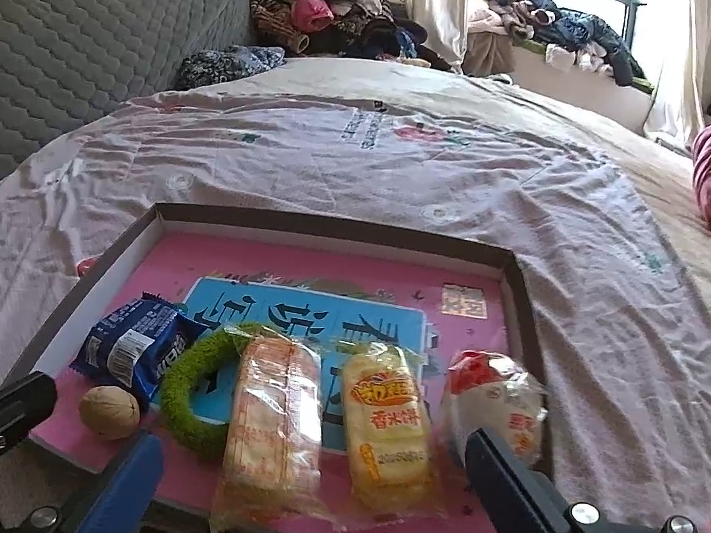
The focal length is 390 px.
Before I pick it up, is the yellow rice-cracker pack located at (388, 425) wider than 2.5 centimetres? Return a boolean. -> True
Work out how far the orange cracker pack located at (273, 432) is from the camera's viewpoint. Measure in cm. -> It's about 14.9 centimetres away.
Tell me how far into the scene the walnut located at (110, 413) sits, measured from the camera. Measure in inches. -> About 7.0 inches.
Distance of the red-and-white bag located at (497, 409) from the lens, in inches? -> Its depth is about 6.0 inches.
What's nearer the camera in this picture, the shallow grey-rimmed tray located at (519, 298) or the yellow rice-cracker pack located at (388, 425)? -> That would be the yellow rice-cracker pack.
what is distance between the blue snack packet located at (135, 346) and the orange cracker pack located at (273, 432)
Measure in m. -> Roughly 0.107 metres.
